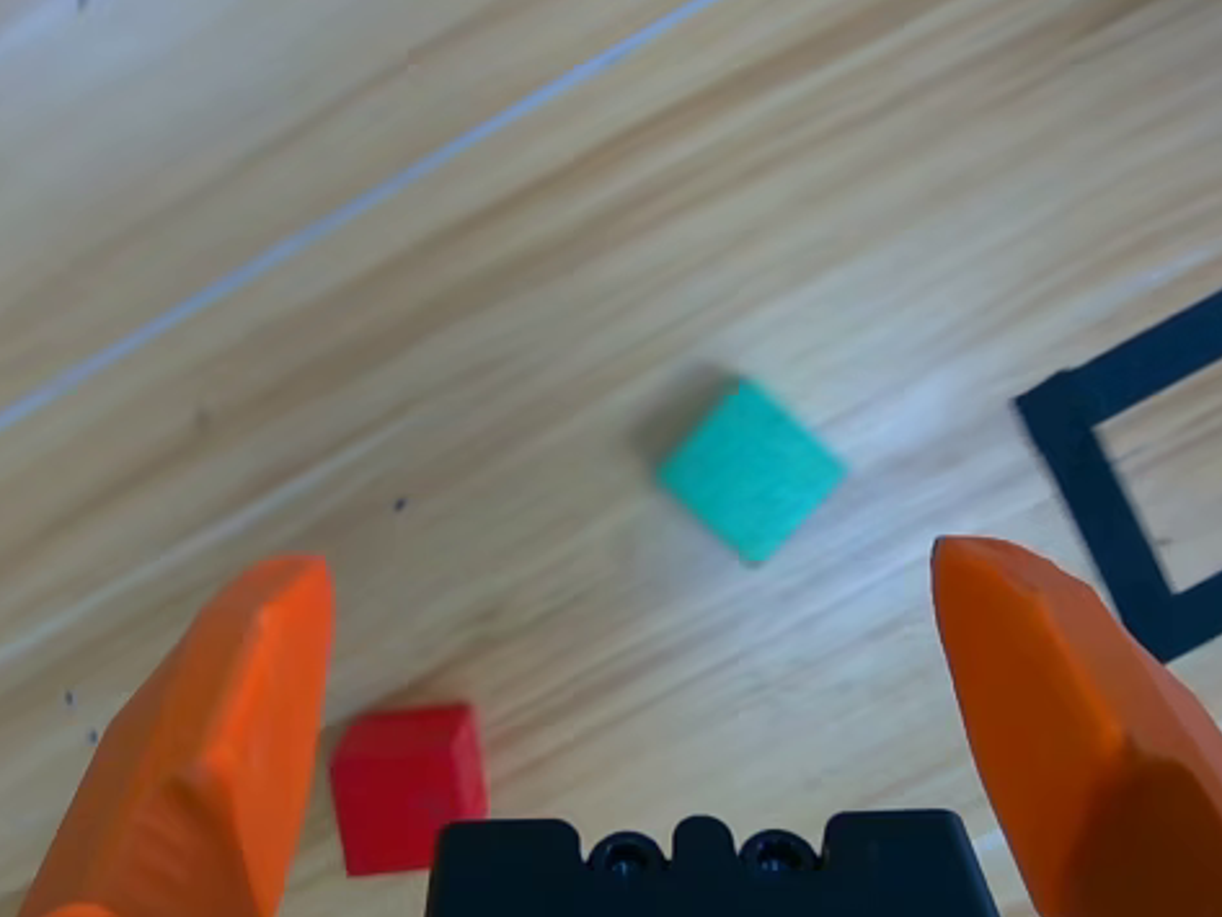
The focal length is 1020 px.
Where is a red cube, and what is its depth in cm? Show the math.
Pixel: (409, 786)
Edge pixels: (399, 709), (419, 868)
Apparent size = sqrt((419 - 399)^2 + (868 - 709)^2) = 160 px
True size ≈ 5.3 cm
Depth = focal length * true size / apparent size = 1020 * 5.3 / 160 = 33.8 cm
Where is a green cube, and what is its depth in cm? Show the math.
Pixel: (747, 466)
Edge pixels: (700, 426), (803, 520)
Apparent size = sqrt((803 - 700)^2 + (520 - 426)^2) = 139 px
True size ≈ 4.0 cm
Depth = focal length * true size / apparent size = 1020 * 4.0 / 139 = 29.4 cm
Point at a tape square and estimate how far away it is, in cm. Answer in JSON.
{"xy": [1161, 342], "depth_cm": 31.8}
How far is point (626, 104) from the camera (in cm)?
31.4
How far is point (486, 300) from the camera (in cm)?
32.6
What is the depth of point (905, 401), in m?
0.32
